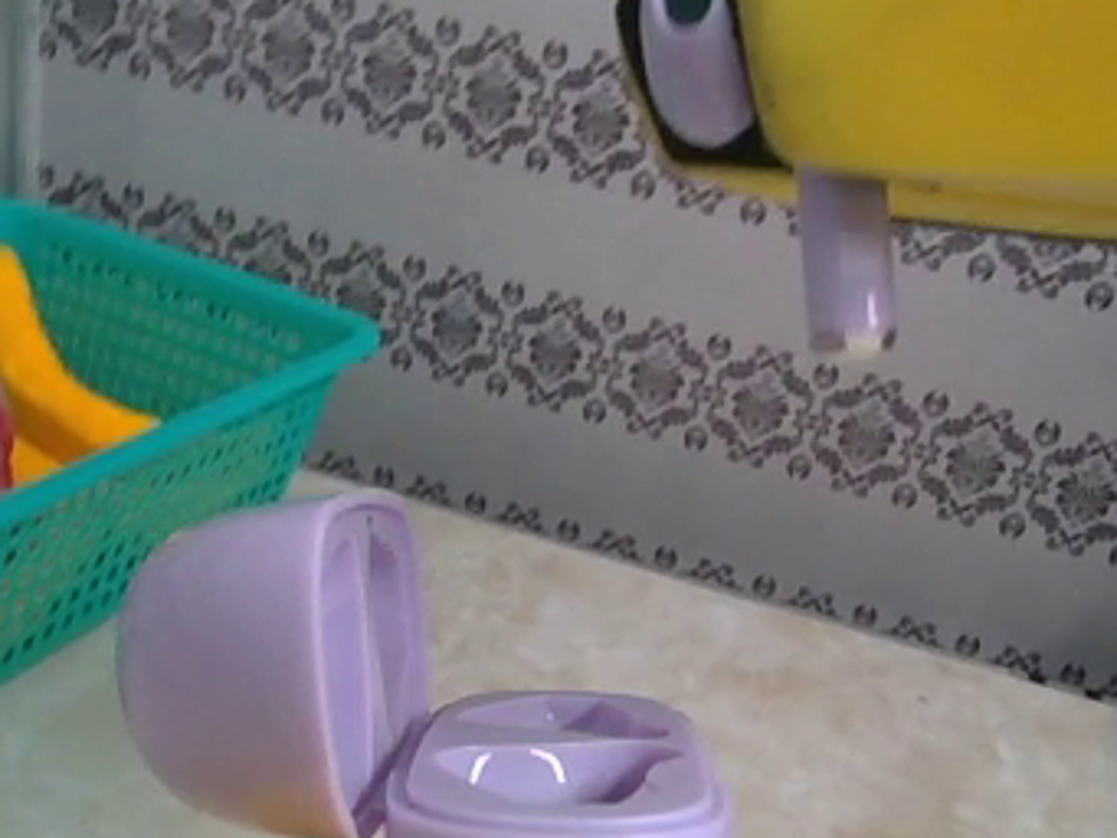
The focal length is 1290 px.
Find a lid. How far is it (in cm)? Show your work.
Pixel: (273, 633)
Endpoints: (273, 509), (273, 829)
Size in pixels = 829 - 509 = 320 px
Physical size ≈ 2.1 cm
Distance = focal length * physical size / size in pixels = 1290 * 2.1 / 320 = 8.5 cm
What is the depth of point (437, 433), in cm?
77.1
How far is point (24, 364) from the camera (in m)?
0.595
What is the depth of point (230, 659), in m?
0.083
